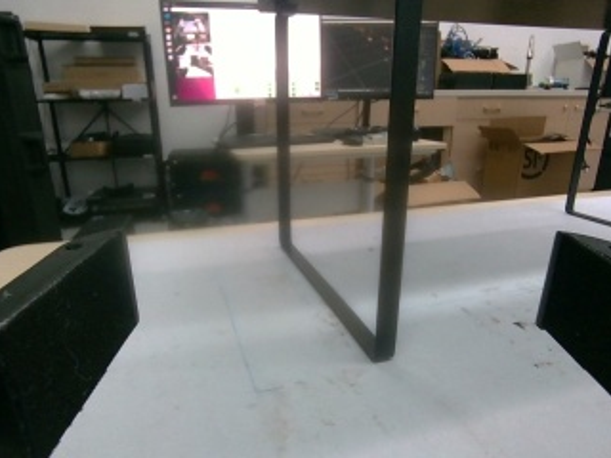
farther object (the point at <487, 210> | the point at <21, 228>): The point at <21, 228>.
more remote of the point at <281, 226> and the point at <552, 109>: The point at <552, 109>.
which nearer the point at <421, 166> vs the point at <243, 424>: The point at <243, 424>.
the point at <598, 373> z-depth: 7 centimeters.
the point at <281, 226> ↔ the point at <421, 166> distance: 233 centimeters.
